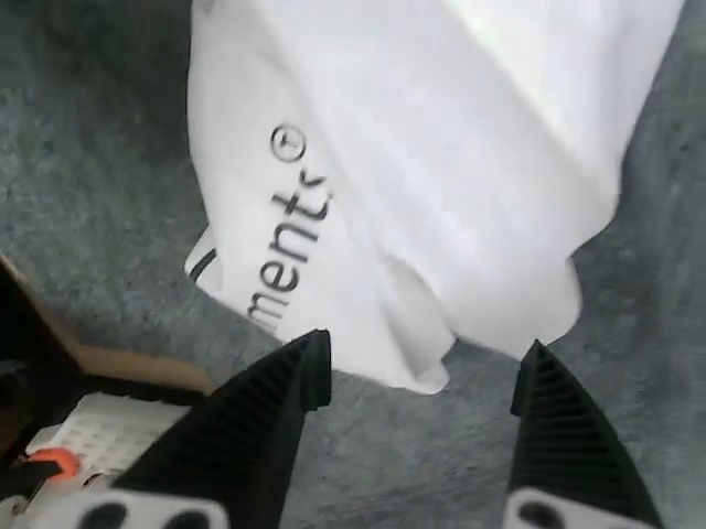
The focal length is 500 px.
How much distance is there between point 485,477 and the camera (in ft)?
0.895

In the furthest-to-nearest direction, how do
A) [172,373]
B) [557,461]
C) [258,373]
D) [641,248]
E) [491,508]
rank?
[491,508]
[172,373]
[641,248]
[258,373]
[557,461]

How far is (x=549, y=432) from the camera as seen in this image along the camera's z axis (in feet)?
0.300

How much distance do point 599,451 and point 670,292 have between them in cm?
16.2

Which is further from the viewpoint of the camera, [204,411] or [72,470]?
[72,470]

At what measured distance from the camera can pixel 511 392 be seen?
0.800ft

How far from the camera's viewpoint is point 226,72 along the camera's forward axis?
15.5cm

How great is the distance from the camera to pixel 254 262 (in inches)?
6.75

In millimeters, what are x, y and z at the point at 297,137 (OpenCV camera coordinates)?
(-21, -40, 156)

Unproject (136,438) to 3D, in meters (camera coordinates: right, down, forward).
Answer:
(-0.111, 0.085, 0.244)

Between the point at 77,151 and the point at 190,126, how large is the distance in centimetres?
5.7

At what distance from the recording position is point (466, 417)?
0.251 metres

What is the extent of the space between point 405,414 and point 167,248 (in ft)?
0.456

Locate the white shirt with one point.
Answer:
(419, 165)

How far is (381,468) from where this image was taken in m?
0.267

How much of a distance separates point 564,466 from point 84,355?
0.758 feet

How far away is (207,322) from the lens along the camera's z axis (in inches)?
9.09

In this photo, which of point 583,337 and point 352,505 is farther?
point 352,505
